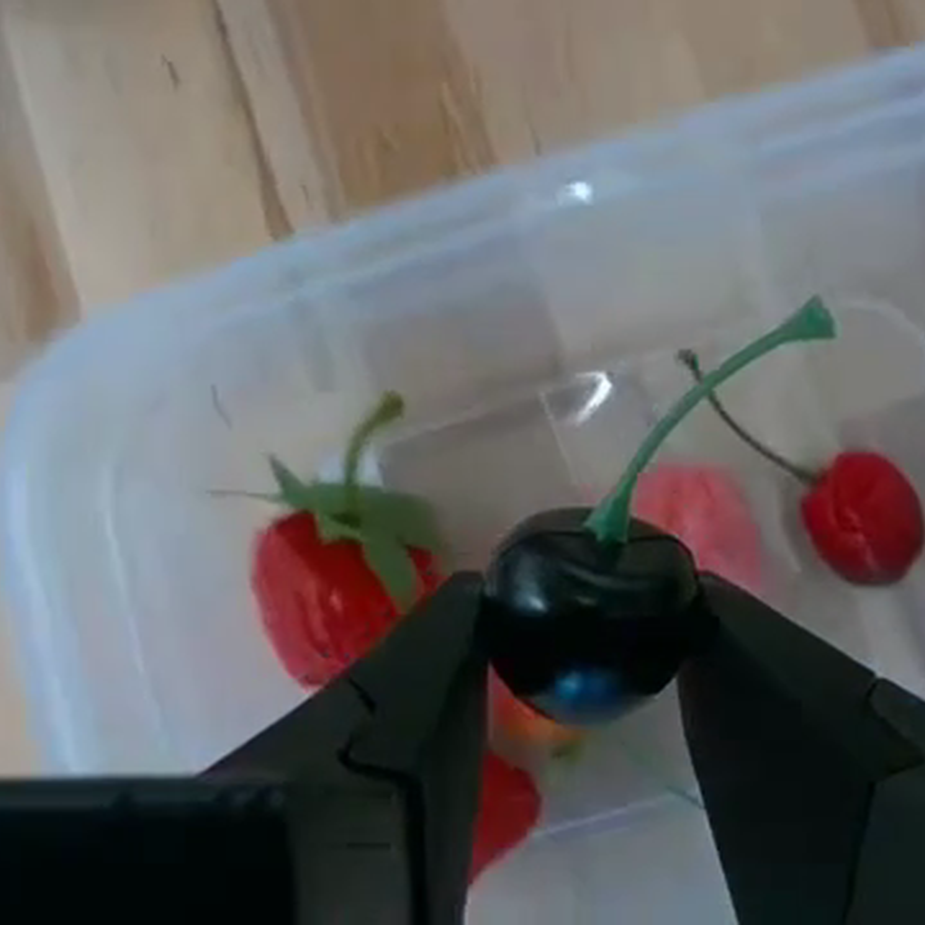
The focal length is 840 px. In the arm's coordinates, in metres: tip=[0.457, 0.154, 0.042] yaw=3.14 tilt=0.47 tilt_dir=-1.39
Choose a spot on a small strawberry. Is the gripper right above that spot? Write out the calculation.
Small strawberry: pixel (345, 566)
Going straight down, the gripper lands at: (597, 615)
Gap right in the picture ≈ -0.042 m
Gap up in the picture ≈ 0.006 m
Picture right, in the arm's axes = (cos(yaw), sin(yaw)) = (cos(3.14), sin(3.14)) = (-1.000, 0.002)
Picture up, in the arm's axes = (-sin(yaw), cos(yaw)) = (-0.002, -1.000)
Move = gap right * picture right + gap up * picture up = -0.042 * (-1.000, 0.002) + 0.006 * (-0.002, -1.000) = (0.042, -0.006) m
New position = tip + move = (0.457, 0.154) + (0.042, -0.006) = (0.499, 0.148) m
Distance to move = sqrt(0.042^2 + (-0.006)^2) = 0.042 m
Lined up (within 0.02 m)? 0.042 >= 0.02, so no
